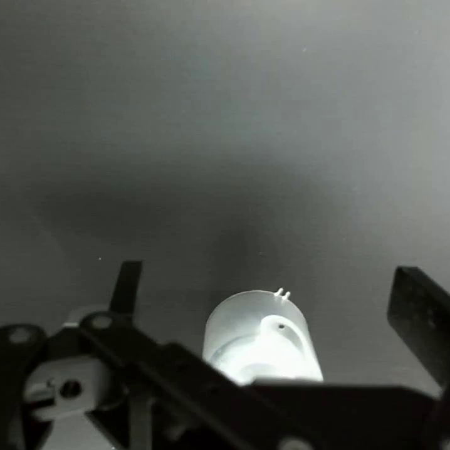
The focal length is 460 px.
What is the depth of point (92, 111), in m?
0.244
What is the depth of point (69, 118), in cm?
24.6
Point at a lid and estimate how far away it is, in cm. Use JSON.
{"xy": [244, 326], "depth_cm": 23.0}
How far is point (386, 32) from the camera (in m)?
0.220
